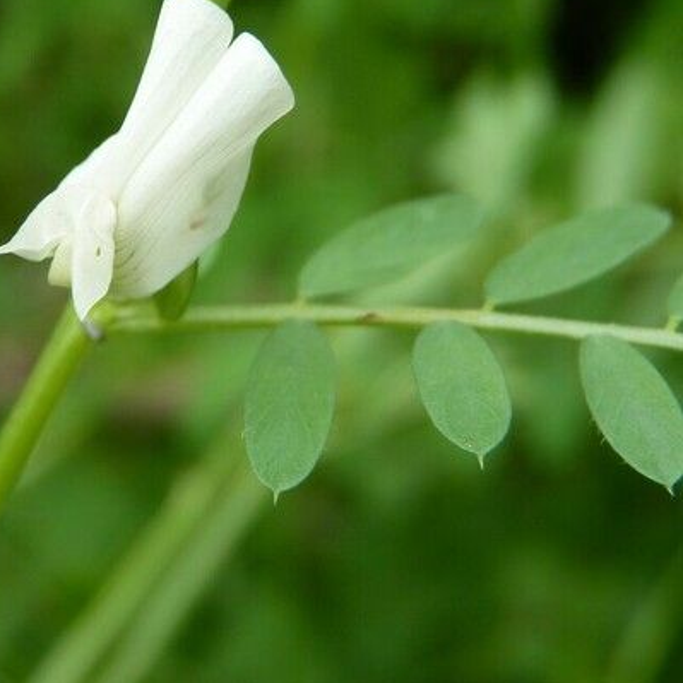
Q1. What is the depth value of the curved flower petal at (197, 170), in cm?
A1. 18.4 centimetres.

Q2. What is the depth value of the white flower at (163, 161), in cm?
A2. 18.3 centimetres.

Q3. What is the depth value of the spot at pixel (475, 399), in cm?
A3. 19.0 centimetres.

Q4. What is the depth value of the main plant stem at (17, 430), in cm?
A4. 20.1 centimetres.

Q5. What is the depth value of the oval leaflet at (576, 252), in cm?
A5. 20.9 centimetres.

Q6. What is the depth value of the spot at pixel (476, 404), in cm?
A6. 19.0 centimetres.

